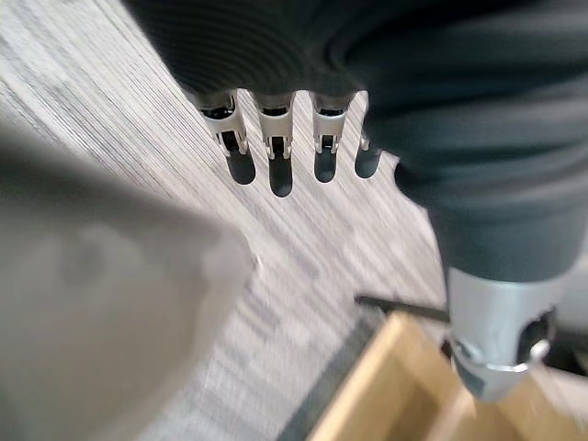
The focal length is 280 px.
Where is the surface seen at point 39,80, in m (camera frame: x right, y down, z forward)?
(-0.367, -0.206, 0.377)

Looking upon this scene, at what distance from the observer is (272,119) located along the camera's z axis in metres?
0.124

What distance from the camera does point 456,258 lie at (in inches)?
2.33

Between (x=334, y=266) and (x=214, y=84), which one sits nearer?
(x=214, y=84)

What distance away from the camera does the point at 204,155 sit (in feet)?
1.562

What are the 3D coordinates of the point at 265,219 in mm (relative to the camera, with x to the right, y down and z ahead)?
(-71, -19, 528)

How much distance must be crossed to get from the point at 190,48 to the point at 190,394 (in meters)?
0.509

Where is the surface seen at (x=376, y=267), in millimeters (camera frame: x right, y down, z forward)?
(173, 91, 652)

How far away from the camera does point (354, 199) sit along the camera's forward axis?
641 mm

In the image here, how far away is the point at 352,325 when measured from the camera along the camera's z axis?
1.977ft

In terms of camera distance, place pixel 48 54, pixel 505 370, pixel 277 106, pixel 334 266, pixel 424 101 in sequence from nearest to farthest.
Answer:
pixel 424 101 < pixel 505 370 < pixel 277 106 < pixel 48 54 < pixel 334 266

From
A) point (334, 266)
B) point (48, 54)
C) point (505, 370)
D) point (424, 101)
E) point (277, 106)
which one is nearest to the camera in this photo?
point (424, 101)

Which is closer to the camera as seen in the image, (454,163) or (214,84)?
(454,163)

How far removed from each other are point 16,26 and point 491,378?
621 mm

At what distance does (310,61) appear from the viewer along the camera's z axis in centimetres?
6.3

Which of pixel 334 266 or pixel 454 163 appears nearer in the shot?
pixel 454 163

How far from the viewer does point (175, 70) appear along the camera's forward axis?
0.078 meters

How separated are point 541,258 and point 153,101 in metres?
0.529

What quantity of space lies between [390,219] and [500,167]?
2.186ft

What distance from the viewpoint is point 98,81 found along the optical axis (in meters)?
0.411

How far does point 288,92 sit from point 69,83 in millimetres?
483

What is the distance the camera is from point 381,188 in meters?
0.680
